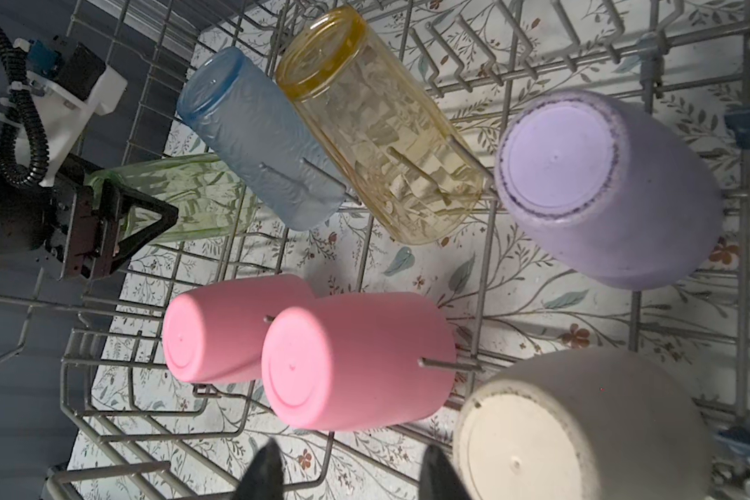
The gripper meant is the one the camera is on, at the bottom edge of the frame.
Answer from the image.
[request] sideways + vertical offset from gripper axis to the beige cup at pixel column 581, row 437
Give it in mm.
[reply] 72 right, then 42 down
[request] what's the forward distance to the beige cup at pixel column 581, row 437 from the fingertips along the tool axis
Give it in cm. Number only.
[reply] 4.2
